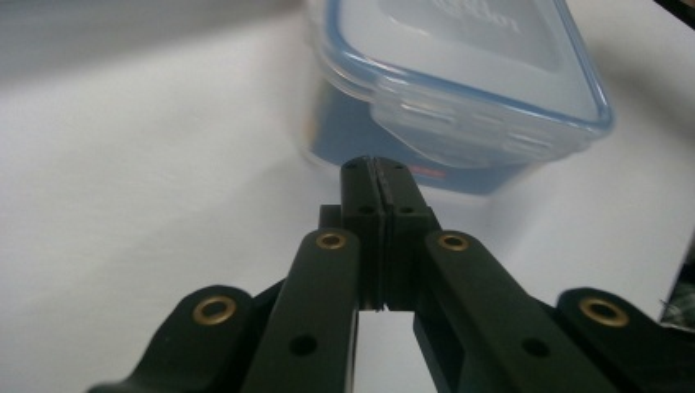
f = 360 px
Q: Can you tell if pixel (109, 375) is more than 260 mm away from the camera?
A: no
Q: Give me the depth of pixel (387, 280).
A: about 86 mm
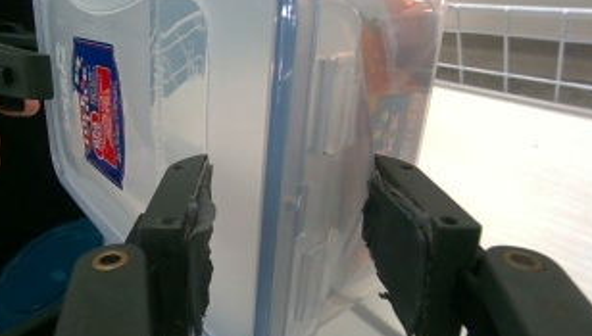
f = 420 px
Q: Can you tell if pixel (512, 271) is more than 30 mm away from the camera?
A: yes
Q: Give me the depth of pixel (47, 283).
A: about 449 mm
